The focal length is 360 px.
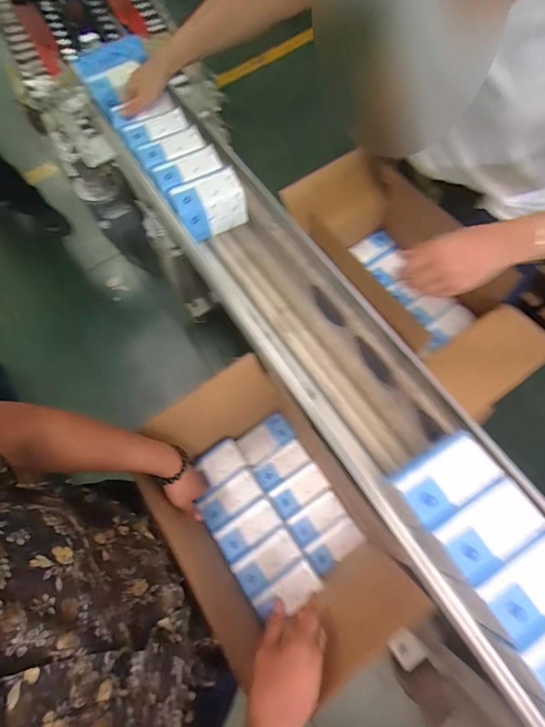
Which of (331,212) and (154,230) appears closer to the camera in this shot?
(331,212)

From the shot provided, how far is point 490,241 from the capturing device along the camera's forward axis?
17.21 inches

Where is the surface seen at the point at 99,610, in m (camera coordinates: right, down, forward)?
(-0.124, 0.178, 0.261)

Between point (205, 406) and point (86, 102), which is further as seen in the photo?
point (86, 102)

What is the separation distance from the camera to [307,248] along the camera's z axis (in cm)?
67.8

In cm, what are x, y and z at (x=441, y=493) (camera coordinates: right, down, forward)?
(20.3, 15.6, 43.5)

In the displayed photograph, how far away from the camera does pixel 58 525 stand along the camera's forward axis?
0.273m

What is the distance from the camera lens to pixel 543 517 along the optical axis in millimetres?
427

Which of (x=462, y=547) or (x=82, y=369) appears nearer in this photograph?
(x=462, y=547)

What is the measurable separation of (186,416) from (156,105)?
61.7 cm

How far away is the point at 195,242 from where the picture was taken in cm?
69.6

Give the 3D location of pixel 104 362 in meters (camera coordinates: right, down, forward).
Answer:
(-0.763, -0.004, 1.647)

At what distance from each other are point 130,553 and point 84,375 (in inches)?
56.72

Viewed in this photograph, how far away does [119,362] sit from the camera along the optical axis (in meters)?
1.657

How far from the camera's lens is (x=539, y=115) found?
1.583 feet

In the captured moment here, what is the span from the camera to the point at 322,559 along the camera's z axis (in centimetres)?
72.4

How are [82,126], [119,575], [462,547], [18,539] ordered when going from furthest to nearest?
[82,126] > [462,547] > [119,575] > [18,539]

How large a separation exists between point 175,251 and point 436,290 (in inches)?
26.81

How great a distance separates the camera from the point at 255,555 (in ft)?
2.147

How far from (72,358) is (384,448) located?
1520mm

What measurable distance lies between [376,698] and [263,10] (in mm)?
1759

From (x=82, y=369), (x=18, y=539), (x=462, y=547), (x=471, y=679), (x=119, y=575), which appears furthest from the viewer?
(x=82, y=369)

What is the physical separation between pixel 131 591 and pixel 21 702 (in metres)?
0.154
